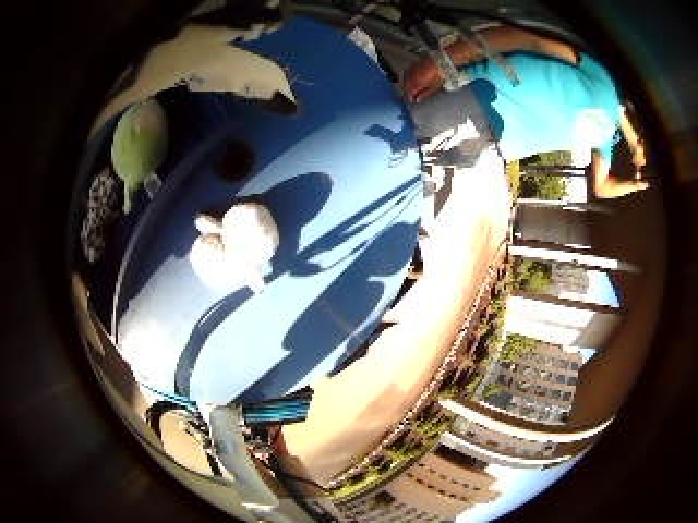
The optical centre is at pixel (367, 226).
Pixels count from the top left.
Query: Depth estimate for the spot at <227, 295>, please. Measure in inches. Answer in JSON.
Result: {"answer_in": 8.9}
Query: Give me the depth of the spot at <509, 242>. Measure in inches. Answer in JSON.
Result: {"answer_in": 237.6}
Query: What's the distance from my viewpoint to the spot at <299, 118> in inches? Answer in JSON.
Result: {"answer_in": 10.3}
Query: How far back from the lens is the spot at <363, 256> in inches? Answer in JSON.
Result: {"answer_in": 15.8}
